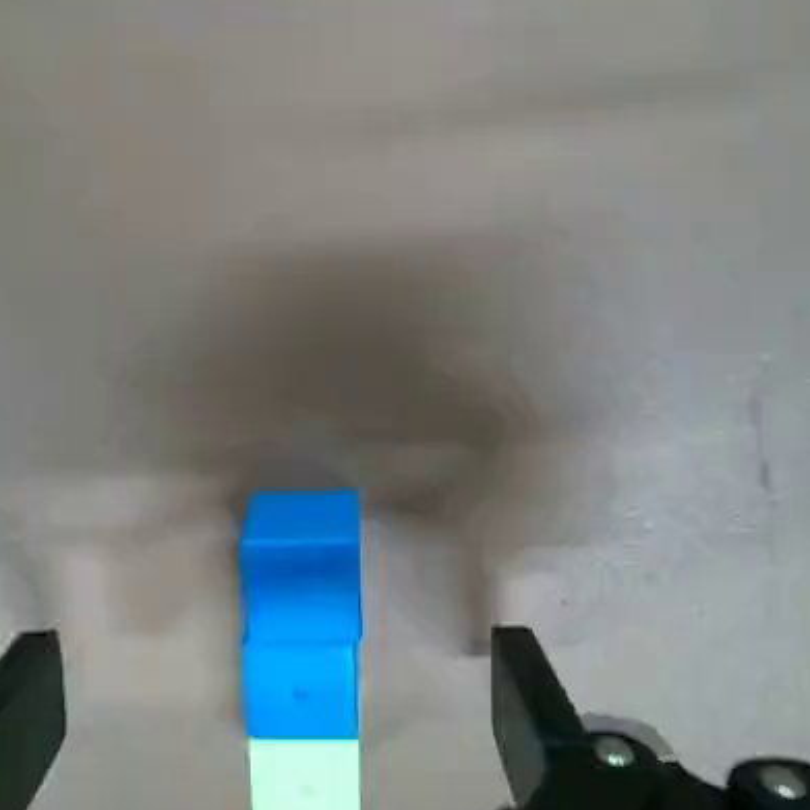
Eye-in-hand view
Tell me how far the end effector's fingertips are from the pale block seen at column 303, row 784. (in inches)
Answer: about 1.1 in
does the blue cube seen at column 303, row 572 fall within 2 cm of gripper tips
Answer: nope
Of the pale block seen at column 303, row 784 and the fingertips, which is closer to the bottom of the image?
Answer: the pale block seen at column 303, row 784
